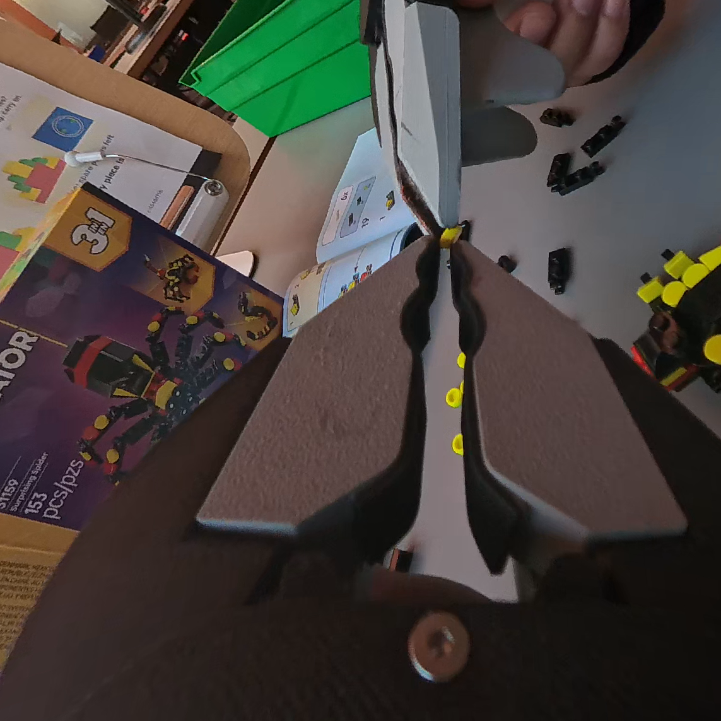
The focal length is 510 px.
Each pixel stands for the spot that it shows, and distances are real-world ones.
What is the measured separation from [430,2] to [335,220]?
0.768ft

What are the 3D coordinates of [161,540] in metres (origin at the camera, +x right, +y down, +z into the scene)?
(-0.023, 0.021, 0.071)

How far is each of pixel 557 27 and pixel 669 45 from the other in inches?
3.40

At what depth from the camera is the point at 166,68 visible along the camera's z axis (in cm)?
185.3

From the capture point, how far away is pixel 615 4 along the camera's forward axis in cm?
16.5

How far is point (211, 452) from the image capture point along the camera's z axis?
8.1 cm

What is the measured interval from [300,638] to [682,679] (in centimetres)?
3.7

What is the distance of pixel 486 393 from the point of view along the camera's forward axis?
8.3cm

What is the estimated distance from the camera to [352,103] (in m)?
0.45

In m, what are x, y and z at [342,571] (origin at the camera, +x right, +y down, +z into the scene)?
(-0.001, 0.028, 0.077)

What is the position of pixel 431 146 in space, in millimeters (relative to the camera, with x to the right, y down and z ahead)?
(21, -61, 136)

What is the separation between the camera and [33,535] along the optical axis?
0.828 ft

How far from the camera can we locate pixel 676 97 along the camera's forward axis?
7.65 inches

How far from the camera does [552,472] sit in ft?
0.23

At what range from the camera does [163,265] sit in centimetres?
28.9
